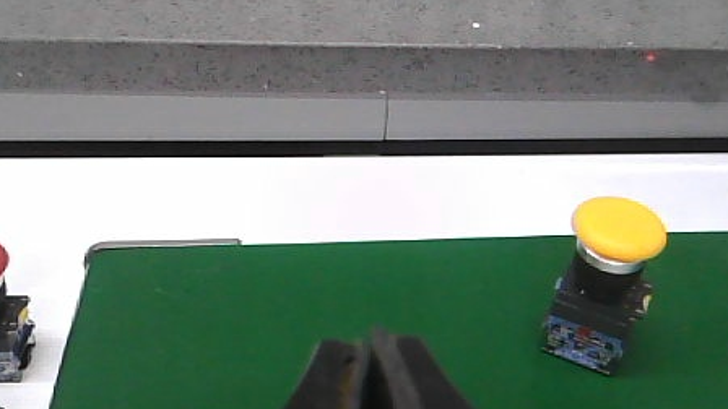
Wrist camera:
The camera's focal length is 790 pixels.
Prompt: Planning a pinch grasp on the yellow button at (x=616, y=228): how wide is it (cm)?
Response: 3.7

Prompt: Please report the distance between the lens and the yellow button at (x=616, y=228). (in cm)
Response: 32.8

